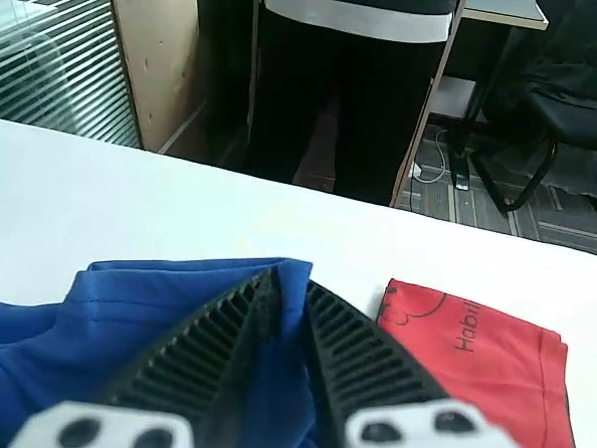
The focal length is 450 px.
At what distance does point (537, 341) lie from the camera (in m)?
0.43

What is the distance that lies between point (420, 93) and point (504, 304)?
65.7 centimetres

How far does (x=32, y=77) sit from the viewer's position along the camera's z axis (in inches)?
43.18

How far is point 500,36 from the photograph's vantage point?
1804 millimetres

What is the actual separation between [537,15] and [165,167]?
1.40 metres

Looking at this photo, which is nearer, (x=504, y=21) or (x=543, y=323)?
(x=543, y=323)

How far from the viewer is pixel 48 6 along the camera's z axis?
3.668ft

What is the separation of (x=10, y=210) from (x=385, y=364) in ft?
1.90

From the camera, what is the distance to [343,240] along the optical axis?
55.6 centimetres

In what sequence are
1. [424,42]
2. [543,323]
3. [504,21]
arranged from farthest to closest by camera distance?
[504,21] > [424,42] > [543,323]

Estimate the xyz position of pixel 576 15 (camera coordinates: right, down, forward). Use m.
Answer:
(1.047, -0.786, 1.674)

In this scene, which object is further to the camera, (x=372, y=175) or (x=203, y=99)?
(x=203, y=99)

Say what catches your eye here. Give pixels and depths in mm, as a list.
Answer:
- red shirt (480, 364): 402 mm
- blue shirt (149, 318): 152 mm

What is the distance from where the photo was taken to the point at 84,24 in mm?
1247

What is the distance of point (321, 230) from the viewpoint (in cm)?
56.5

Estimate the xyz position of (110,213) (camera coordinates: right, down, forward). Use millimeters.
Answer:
(-229, -13, 558)

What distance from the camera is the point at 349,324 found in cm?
10.9

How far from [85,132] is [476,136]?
64.82 inches
